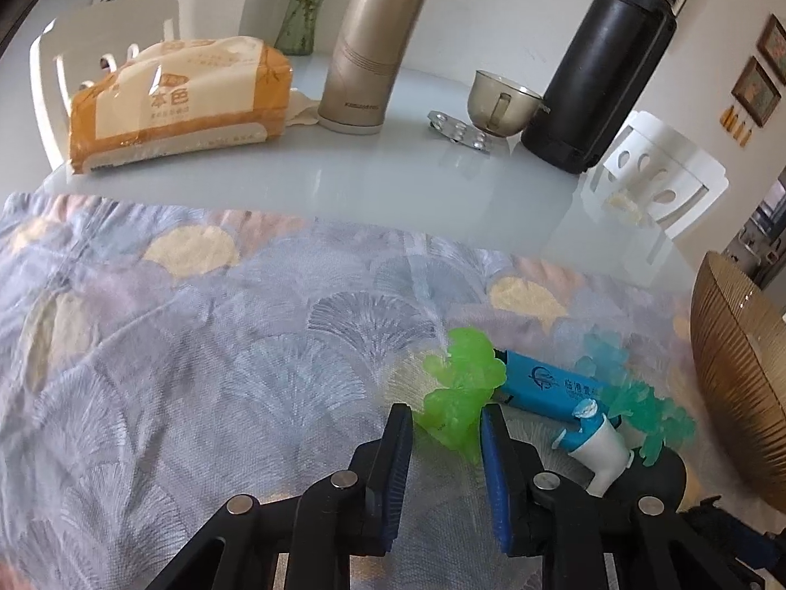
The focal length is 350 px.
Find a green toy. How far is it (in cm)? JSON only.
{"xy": [459, 394], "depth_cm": 12.4}
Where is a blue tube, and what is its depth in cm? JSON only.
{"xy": [552, 391], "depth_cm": 14.7}
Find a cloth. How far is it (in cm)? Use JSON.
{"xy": [165, 372], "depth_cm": 10.2}
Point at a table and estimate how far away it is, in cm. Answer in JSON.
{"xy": [346, 174], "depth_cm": 23.9}
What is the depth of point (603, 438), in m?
0.13
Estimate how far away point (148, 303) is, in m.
0.11
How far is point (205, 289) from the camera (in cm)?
13.2
